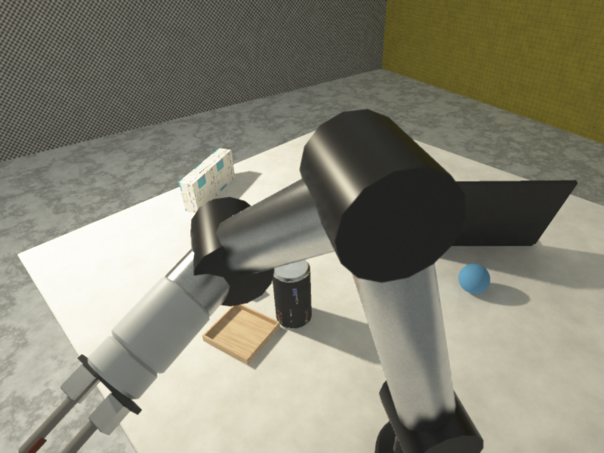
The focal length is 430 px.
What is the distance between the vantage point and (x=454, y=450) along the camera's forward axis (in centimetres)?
46.8

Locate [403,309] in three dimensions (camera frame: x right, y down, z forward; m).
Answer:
(0.078, 0.064, 0.335)

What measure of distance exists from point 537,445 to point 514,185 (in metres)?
0.425

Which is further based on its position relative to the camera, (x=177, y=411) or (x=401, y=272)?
(x=177, y=411)

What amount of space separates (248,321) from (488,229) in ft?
1.710

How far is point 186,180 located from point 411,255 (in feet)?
2.832

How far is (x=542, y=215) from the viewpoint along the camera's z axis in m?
0.855

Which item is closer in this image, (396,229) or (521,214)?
(396,229)

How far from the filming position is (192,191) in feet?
3.457

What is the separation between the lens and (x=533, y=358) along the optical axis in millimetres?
711

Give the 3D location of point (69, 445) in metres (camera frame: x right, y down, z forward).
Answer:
(-0.209, 0.197, 0.390)

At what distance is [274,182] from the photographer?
3.956 feet

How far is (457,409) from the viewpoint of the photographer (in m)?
0.482

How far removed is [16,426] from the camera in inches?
55.36

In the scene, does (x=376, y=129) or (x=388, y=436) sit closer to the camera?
(x=376, y=129)

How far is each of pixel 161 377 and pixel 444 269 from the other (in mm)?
575

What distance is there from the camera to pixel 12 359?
5.336 ft
